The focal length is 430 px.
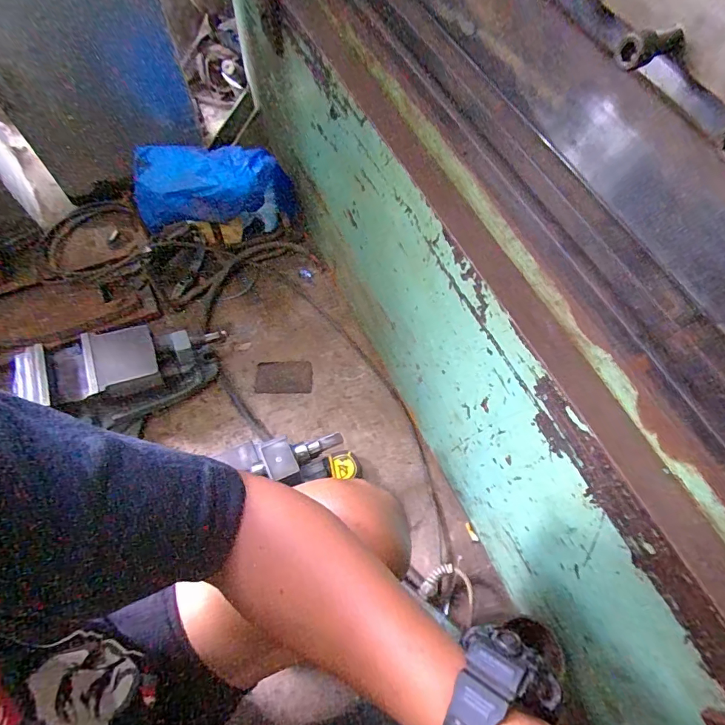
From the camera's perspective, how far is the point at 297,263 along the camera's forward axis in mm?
1056

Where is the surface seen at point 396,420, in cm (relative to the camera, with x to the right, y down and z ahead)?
(7.0, 12.1, 89.3)

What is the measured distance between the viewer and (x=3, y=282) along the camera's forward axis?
3.081 feet

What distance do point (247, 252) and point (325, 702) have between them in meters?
0.909

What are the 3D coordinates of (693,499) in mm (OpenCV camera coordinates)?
(271, 112, 353)

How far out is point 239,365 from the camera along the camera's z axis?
3.039ft

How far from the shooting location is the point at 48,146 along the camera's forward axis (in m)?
0.912

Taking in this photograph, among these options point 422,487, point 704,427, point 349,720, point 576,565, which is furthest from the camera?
point 422,487

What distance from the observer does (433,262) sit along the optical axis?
540 millimetres

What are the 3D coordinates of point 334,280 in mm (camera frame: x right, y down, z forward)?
(-67, -194, 1025)

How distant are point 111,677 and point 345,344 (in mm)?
736

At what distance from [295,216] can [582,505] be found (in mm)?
837

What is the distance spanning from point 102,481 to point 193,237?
860mm

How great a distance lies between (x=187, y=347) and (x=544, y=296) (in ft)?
2.133

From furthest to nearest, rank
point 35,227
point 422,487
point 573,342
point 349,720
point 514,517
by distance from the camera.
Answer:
point 35,227 > point 422,487 > point 349,720 > point 514,517 > point 573,342

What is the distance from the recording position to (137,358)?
772 mm

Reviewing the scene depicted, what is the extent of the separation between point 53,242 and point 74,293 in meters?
0.129

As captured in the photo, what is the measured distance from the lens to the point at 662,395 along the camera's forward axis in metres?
0.359

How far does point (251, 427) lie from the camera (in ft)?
2.889

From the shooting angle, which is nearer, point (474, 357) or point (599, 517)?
point (599, 517)

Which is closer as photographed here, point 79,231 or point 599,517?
point 599,517

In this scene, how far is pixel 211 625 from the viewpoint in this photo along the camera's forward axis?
1.212ft

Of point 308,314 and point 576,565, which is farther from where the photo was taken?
point 308,314
